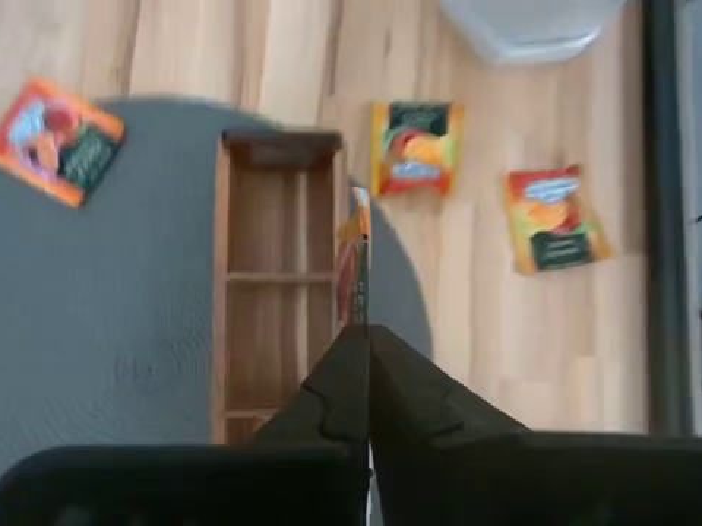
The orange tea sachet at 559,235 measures 0.06 m across.
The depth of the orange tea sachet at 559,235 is 0.34 m.
